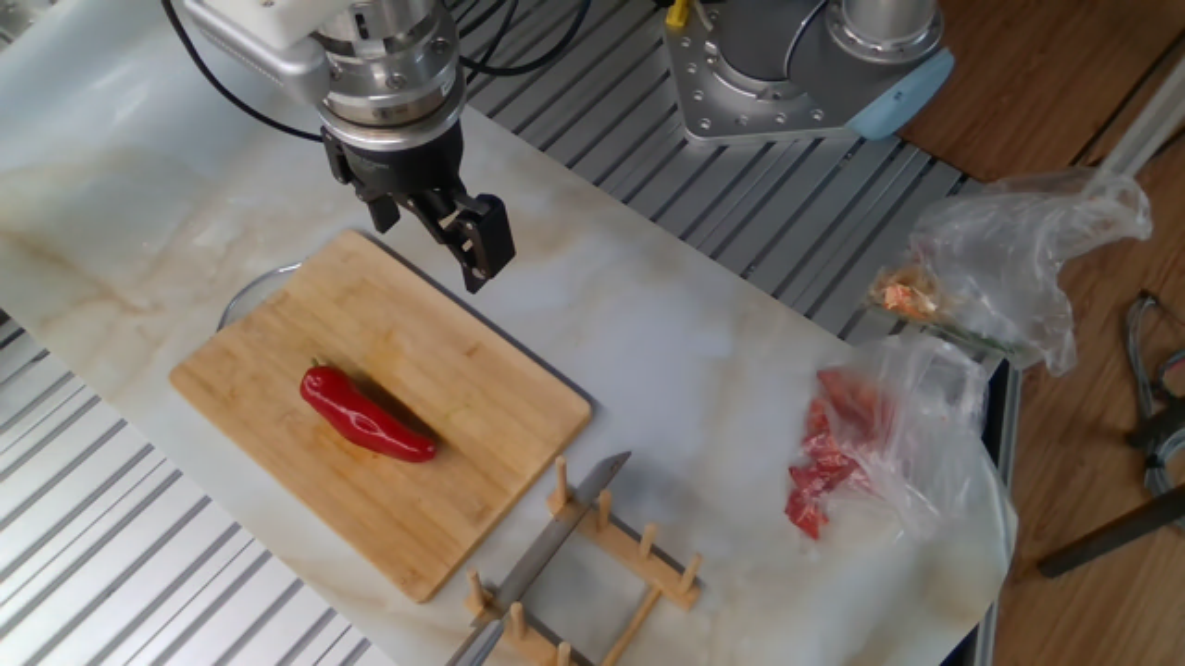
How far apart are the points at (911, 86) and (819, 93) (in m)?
0.103
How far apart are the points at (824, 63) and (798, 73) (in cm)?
4.0
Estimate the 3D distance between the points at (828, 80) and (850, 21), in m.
0.077
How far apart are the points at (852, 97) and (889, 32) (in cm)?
8.6
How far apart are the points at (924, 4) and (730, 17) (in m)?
0.246
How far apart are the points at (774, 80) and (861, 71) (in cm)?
15.6
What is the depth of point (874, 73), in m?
0.843
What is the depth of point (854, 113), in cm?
89.0
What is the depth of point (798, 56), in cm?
90.9
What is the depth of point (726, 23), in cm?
98.1
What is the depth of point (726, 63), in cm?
101.0
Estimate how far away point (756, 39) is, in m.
0.944
